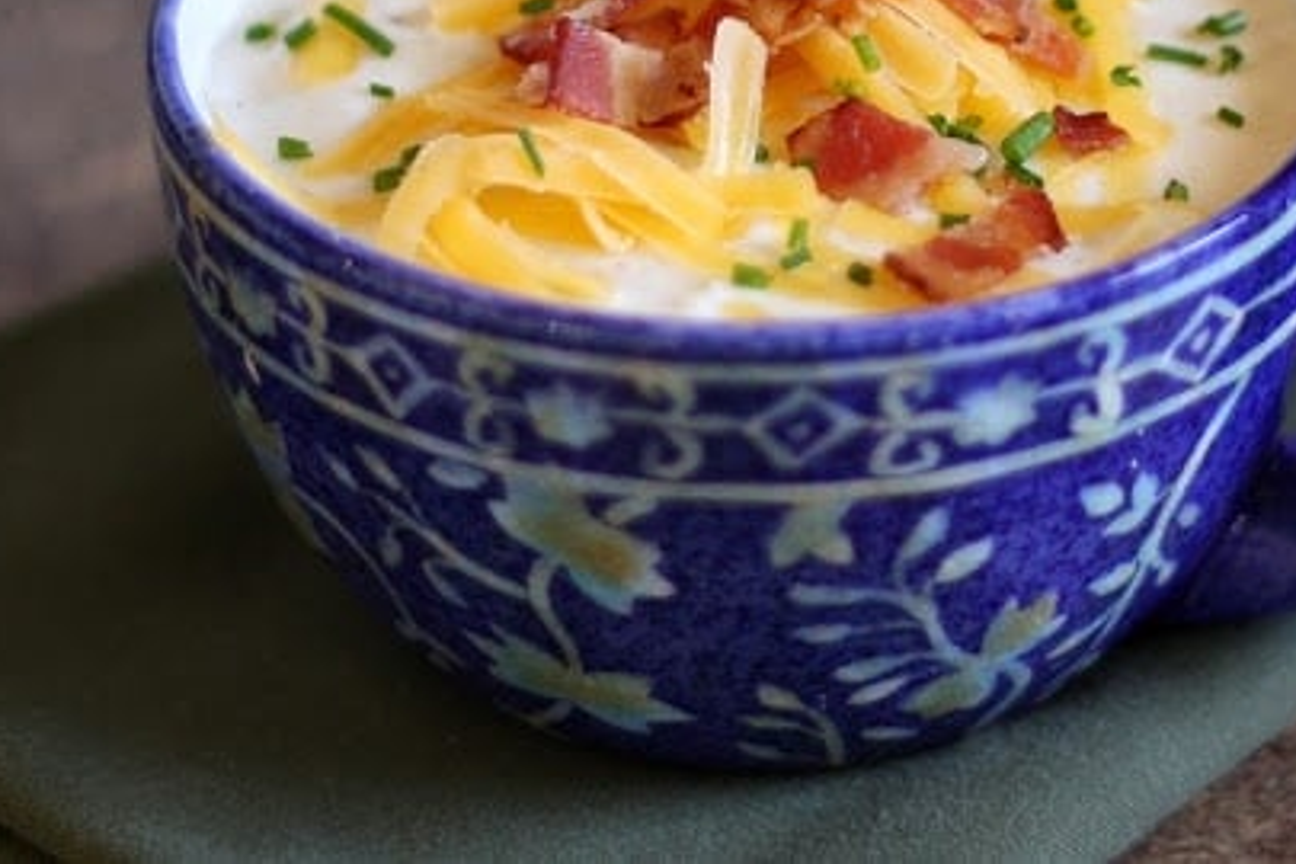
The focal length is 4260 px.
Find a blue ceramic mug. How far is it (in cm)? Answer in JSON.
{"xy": [894, 427], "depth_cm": 38.6}
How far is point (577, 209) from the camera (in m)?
0.404
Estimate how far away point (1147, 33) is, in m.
0.447
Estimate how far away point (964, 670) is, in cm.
41.5
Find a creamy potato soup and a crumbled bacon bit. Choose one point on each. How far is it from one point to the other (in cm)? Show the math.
Creamy potato soup: at (766, 78), depth ≈ 42.1 cm
Crumbled bacon bit: at (980, 248), depth ≈ 39.9 cm
Gap in the image plane ≈ 2.6 cm
Depth gap = 42.1 − 39.9 = 2.2 cm
Total distance = √(gap in the image plane² + depth gap²) = √(2.6² + 2.2²) = 3.4 cm
